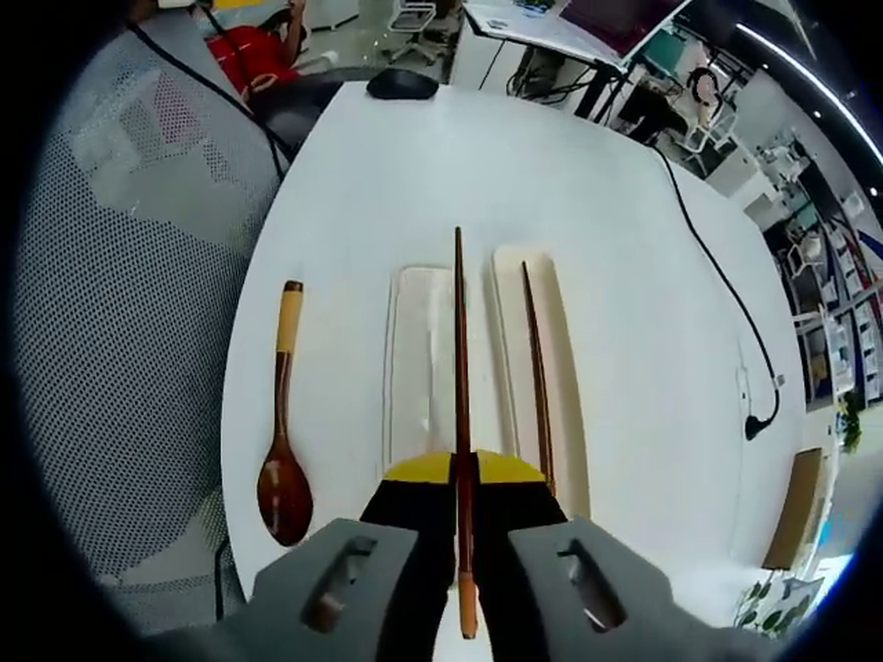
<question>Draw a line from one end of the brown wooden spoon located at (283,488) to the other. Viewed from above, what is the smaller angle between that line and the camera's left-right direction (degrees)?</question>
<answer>88 degrees.</answer>
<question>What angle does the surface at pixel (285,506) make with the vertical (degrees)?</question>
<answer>76 degrees.</answer>
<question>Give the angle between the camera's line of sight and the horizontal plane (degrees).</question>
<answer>70 degrees.</answer>
